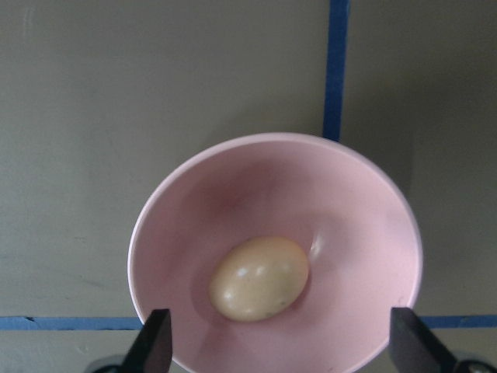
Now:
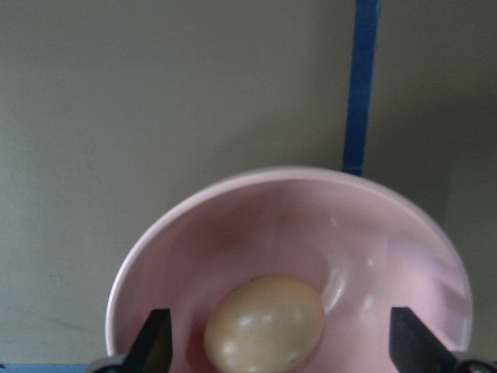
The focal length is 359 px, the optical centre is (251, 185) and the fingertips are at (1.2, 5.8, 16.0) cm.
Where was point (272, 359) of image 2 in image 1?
[266, 302]
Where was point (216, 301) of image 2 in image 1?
[218, 258]
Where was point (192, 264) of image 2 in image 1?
[197, 224]
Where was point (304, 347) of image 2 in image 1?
[292, 292]
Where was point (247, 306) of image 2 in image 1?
[244, 260]
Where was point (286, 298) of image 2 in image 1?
[276, 252]
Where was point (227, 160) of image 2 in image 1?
[226, 135]
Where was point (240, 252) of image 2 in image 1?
[237, 216]
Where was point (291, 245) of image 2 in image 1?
[280, 209]
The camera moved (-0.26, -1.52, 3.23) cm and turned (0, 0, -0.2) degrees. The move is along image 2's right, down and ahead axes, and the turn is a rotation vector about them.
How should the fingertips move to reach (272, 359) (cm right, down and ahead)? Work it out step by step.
Same point in image 1: (266, 302)
Lens distortion: small
Corrected for the turn = (266, 302) rotated by (0, 0, 0.2) degrees = (266, 302)
Shift in y = 302 − 359 = -57 px
Pixels from centre = 302 − 185 = 117 px
Depth = (focal length × move down − pixels from centre × move ahead) ÷ shift = (359 × (-1.52) − 117 × 3.23) ÷ (-57) = (-545.68 − 377.91) ÷ (-57) = -923.59 ÷ (-57) = 16.2 cm
Right of the camera = (x − centre x) × depth ÷ focal length = (272 − 251) × 16.2 ÷ 359 = 0.9 cm
Down from the camera = (y − centre y) × depth ÷ focal length = (359 − 185) × 16.2 ÷ 359 = 7.9 cm
Offset = (right, down, depth) − fingertips = (0.9, 7.9, 16.2) − (1.2, 5.8, 16.0) = (-0.3, 2.1, 0.2) cm
Between the fingers? no
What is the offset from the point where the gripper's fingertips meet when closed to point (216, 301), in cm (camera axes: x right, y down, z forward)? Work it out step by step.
Same point in image 1: (218, 258)
Lens distortion: small
Corrected for the turn = (218, 258) rotated by (0, 0, 0.2) degrees = (218, 258)
Shift in y = 258 − 301 = -43 px
Pixels from centre = 258 − 185 = 73 px
Depth = (focal length × move down − pixels from centre × move ahead) ÷ shift = (359 × (-1.52) − 73 × 3.23) ÷ (-43) = (-545.68 − 235.79) ÷ (-43) = -781.47 ÷ (-43) = 18.2 cm
Right of the camera = (x − centre x) × depth ÷ focal length = (216 − 251) × 18.2 ÷ 359 = -1.8 cm
Down from the camera = (y − centre y) × depth ÷ focal length = (301 − 185) × 18.2 ÷ 359 = 5.9 cm
Offset = (right, down, depth) − fingertips = (-1.8, 5.9, 18.2) − (1.2, 5.8, 16.0) = (-3.0, 0.1, 2.2) cm
Between the fingers? no
